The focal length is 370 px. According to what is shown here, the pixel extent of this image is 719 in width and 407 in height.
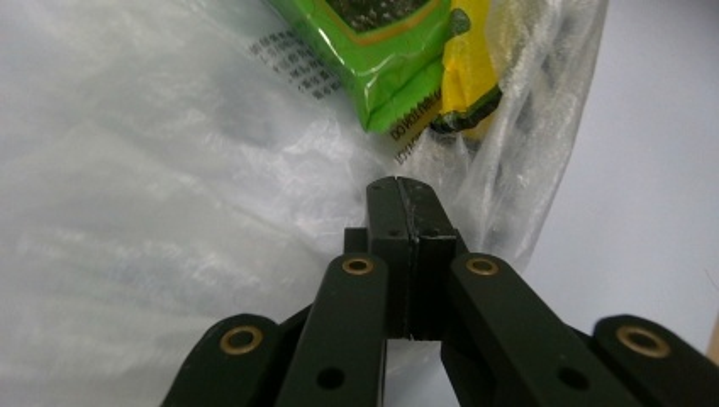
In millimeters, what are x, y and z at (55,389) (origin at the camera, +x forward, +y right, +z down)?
(87, -73, 44)

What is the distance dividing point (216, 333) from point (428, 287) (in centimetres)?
4.4

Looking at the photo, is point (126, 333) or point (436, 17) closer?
point (126, 333)

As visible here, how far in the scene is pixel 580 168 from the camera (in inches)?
5.61

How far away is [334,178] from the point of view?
0.332 feet

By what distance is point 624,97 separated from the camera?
0.160 meters

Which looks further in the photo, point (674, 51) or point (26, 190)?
point (674, 51)

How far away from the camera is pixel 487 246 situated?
9.9cm

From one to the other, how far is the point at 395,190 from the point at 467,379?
0.048 metres

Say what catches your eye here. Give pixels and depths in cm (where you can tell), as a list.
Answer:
- green packet (373, 58): 11.6 cm
- film (170, 170)
- yellow packet (470, 68): 11.6 cm

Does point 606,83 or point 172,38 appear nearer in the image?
point 172,38

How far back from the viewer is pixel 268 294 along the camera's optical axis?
0.097 meters

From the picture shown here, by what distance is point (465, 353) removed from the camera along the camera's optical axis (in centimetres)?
7.0

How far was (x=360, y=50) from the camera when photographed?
11.5 cm

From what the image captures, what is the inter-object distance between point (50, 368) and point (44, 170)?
0.052 m

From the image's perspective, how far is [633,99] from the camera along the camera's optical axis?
0.161m

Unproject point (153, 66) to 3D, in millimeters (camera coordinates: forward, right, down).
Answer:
(112, -63, -42)

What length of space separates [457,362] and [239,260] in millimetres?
64
